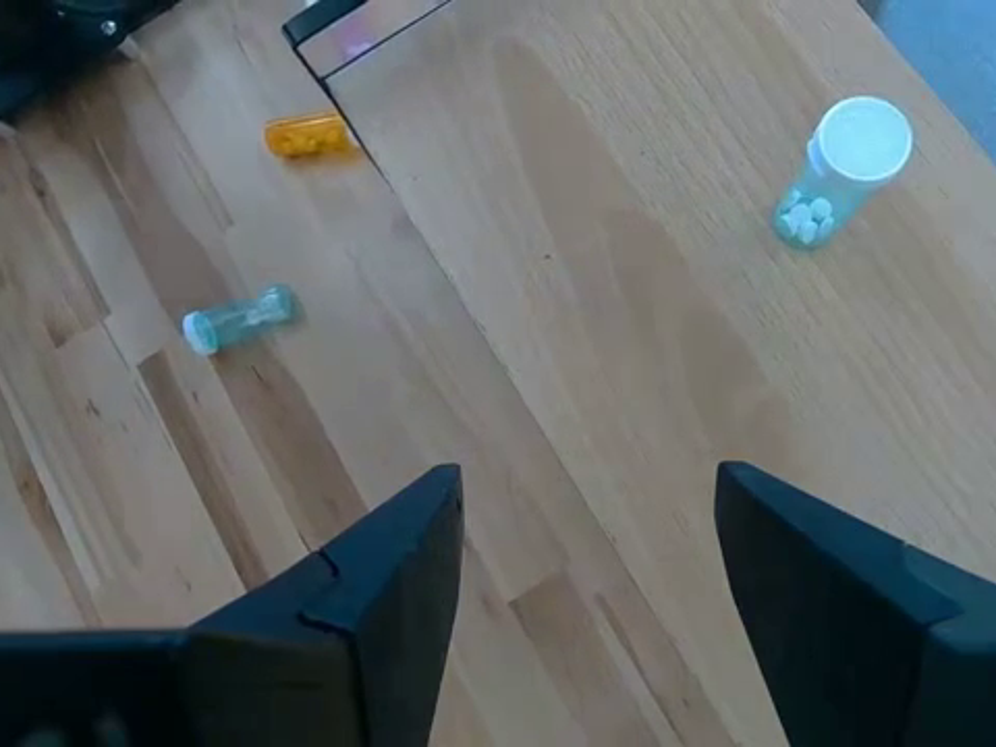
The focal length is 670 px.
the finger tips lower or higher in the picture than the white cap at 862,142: lower
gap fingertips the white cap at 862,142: 5.7 inches
